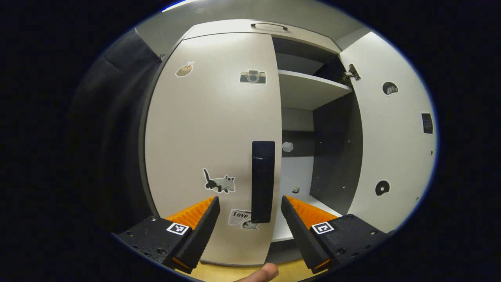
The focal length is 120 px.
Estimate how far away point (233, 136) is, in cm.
18.1
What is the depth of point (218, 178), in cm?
18.0
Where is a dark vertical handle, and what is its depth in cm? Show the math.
Location: (263, 147)
Edge pixels: (251, 181), (273, 182)
Size in pixels = sqrt((273 - 251)^2 + (182 - 181)^2) = 22 px
Real size: about 2.8 cm
Distance = focal length * real size / size in pixels = 120 * 2.8 / 22 = 15.3 cm
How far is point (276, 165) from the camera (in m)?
0.181
